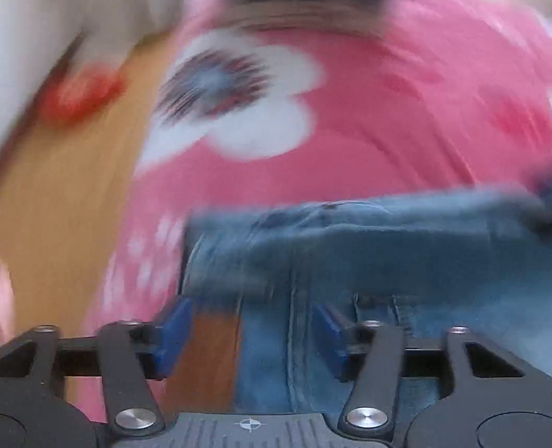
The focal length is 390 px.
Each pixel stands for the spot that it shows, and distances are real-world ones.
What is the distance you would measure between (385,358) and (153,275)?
225 millimetres

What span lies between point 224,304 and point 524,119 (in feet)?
1.492

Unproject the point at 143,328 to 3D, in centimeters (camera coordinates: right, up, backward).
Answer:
(-3.6, -2.9, -10.0)

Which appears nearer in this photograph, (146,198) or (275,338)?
(275,338)

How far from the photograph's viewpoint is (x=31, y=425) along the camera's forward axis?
0.052 m

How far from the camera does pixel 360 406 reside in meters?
0.067

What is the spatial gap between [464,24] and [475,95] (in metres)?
0.251

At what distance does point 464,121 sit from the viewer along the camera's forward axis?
40.1cm

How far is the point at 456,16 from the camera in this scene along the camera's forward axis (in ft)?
1.941

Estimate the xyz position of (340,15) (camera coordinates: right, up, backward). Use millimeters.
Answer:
(89, 276, -457)

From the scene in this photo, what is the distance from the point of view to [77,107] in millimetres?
993

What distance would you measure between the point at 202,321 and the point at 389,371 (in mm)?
163

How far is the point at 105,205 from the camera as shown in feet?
2.836

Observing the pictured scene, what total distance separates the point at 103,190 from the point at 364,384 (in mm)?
938

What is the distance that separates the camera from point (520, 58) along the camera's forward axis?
1.749 feet

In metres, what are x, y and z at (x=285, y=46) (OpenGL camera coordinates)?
(0.013, 0.224, -0.453)

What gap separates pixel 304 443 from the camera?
0.058 m

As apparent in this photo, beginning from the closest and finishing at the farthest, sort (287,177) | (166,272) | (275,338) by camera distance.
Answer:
(275,338) < (166,272) < (287,177)

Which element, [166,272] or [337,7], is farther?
[337,7]

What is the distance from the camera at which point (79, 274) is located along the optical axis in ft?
2.473

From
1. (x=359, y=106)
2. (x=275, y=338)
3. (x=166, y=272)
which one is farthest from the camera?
(x=359, y=106)

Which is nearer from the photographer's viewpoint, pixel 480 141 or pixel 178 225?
pixel 178 225

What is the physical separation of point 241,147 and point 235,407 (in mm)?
230
